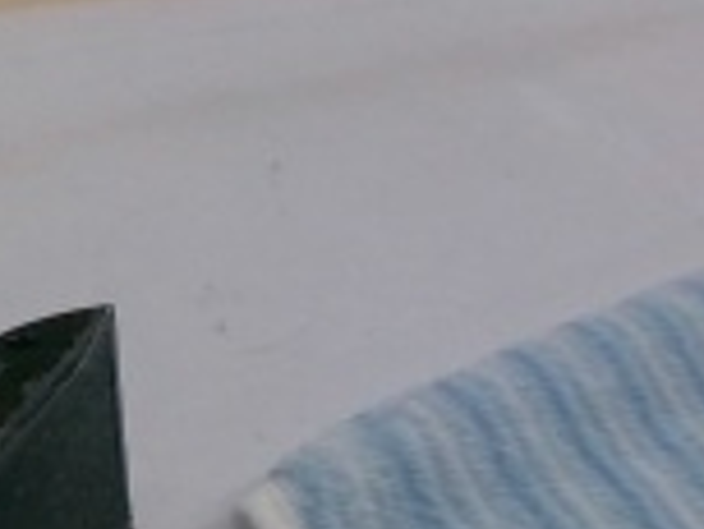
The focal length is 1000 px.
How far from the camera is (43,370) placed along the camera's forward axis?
0.280 ft

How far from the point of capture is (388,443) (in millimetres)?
192

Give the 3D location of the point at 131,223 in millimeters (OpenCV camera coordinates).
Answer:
(-50, -9, 229)

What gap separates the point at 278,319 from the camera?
0.706 ft

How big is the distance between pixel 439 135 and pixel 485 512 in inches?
5.24

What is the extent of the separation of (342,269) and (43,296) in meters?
0.067

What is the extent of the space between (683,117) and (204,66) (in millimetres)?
159

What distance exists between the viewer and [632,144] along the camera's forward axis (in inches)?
12.31

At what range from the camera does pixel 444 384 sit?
208mm

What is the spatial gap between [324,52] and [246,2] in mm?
34

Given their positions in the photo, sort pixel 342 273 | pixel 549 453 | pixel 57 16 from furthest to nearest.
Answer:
pixel 57 16
pixel 342 273
pixel 549 453

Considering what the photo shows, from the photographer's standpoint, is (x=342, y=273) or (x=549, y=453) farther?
(x=342, y=273)

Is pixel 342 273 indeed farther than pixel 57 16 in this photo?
No

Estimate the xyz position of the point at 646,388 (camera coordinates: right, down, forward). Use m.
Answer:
(0.066, 0.028, 0.223)

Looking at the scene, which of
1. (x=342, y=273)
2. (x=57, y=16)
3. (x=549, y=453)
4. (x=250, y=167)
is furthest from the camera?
(x=57, y=16)

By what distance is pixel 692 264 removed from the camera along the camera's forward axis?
266 mm

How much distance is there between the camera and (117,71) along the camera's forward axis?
0.278 metres

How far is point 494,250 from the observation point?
0.252 meters

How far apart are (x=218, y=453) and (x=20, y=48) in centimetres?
14.6

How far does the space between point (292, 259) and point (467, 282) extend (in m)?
0.042

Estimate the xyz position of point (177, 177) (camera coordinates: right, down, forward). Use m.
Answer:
(-0.043, -0.021, 0.246)

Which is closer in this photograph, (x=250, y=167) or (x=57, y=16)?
(x=250, y=167)

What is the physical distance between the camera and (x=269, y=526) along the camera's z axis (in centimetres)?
17.2
